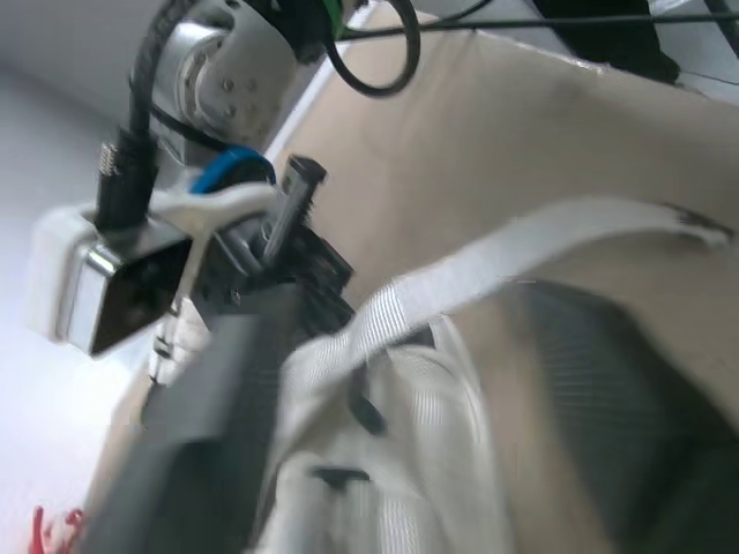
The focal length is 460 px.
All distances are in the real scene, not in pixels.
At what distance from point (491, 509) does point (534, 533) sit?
1.3 cm

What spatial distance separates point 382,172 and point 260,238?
0.158 m

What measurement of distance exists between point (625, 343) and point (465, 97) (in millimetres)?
236

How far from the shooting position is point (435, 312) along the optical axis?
0.117m

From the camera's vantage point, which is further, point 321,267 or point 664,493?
point 321,267

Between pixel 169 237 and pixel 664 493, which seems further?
pixel 169 237

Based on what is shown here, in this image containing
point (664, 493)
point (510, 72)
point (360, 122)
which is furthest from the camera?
point (360, 122)

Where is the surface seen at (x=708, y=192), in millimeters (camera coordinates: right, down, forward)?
(97, -24, 131)

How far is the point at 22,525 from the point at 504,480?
2.427 feet

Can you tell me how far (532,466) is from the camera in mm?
134

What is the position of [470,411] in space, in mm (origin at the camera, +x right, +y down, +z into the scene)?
(33, 45, 152)

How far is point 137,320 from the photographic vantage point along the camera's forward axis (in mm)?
168

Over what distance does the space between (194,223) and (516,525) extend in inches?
6.04

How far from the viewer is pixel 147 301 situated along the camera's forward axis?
168 mm

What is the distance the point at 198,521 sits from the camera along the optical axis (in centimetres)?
6.8

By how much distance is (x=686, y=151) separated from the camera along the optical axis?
0.143 metres

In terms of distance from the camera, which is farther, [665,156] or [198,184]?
[198,184]

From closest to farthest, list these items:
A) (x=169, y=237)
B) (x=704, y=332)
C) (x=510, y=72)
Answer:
(x=704, y=332) < (x=169, y=237) < (x=510, y=72)

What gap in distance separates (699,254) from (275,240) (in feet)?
0.462

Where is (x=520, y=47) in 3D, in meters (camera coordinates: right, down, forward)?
(0.083, -0.127, 0.252)

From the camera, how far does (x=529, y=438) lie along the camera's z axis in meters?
0.139

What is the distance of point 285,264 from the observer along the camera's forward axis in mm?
190

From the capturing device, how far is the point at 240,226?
19.2cm
